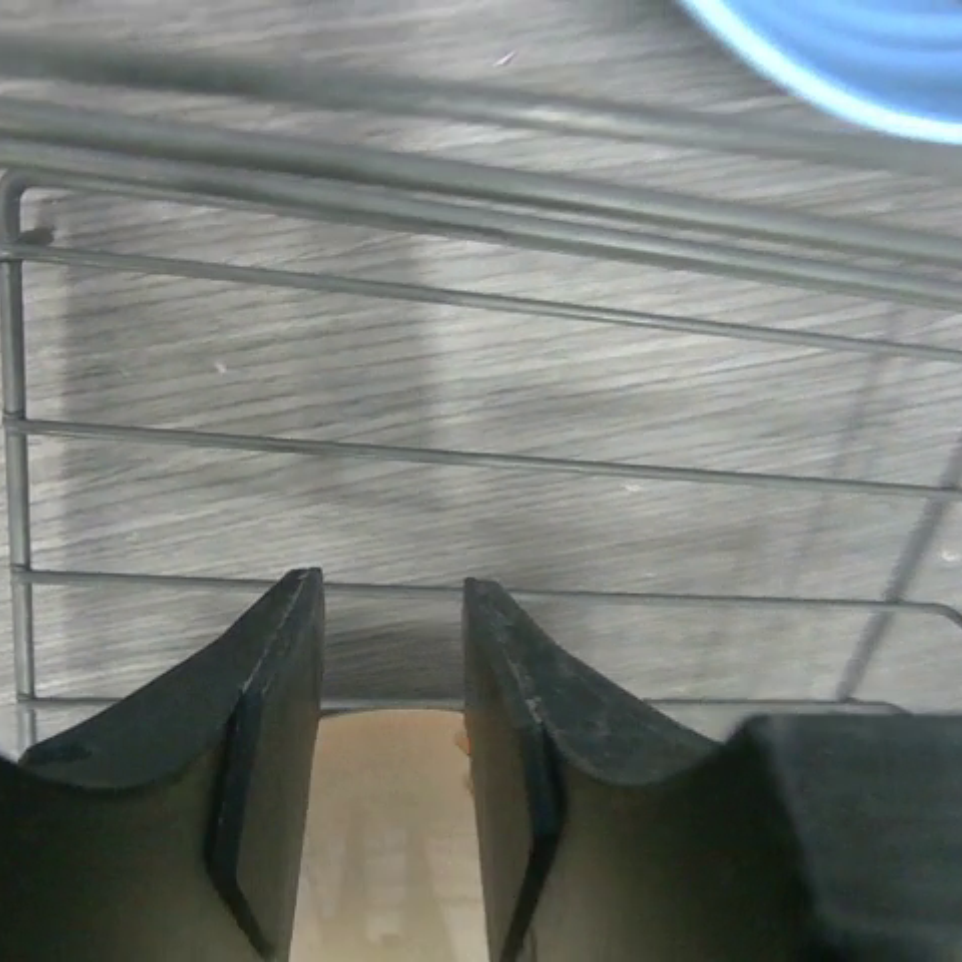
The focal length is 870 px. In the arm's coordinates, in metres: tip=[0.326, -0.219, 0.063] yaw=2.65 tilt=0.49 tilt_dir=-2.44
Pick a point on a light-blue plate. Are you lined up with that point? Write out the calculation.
Light-blue plate: at (942, 71)
Spot straight below the gripper: (348, 488)
Error right in the image ≈ 0.097 m
Error up in the image ≈ 0.083 m
Image right, in the arm's axes = (cos(yaw), sin(yaw)) = (cos(2.65), sin(2.65)) = (-0.882, 0.472)
Image up, in the arm's axes = (-sin(yaw), cos(yaw)) = (-0.472, -0.882)
Move = error right × image right + error up × image up = 0.097 × (-0.882, 0.472) + 0.083 × (-0.472, -0.882) = (-0.125, -0.027) m
Goal = tip + move = (0.326, -0.219) + (-0.125, -0.027) = (0.201, -0.246) m
Length of the move = √((-0.125)² + (-0.027)²) = 0.128 m
Lined up (within 0.02 m)? 0.128 ≥ 0.02, so no
